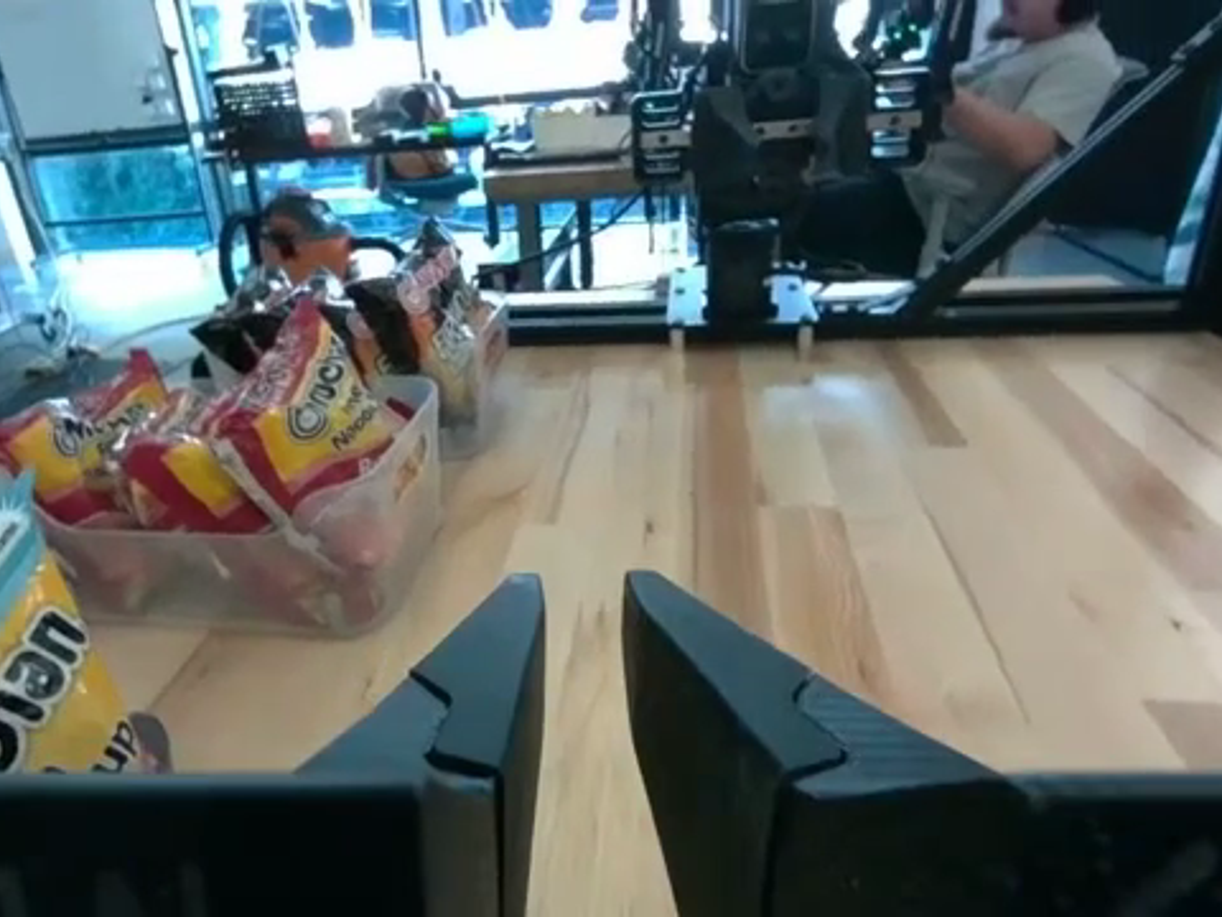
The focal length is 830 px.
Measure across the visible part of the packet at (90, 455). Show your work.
Physical size: about 6.4 cm
Edges: (63, 401), (118, 508)
Apparent size = sqrt((118 - 63)^2 + (508 - 401)^2) = 120 px
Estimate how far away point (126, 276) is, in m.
4.763
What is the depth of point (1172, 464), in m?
0.468
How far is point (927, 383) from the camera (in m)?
0.607
